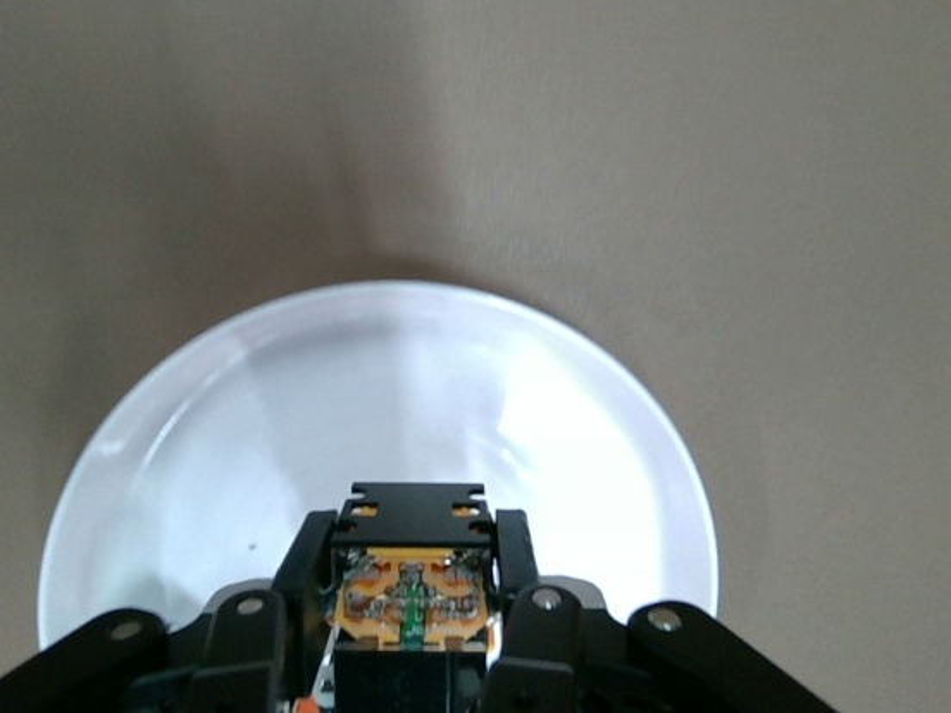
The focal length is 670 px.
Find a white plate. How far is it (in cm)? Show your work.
Pixel: (323, 390)
Endpoints: (74, 470), (680, 441)
Apparent size = √((680 − 74)² + (470 − 441)²) = 607 px
Real size ≈ 16.1 cm
Depth = focal length × real size / apparent size = 670 × 16.1 / 607 = 17.8 cm
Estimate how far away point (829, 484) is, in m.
0.210
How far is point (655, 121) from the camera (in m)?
0.189
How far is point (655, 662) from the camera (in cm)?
10.1
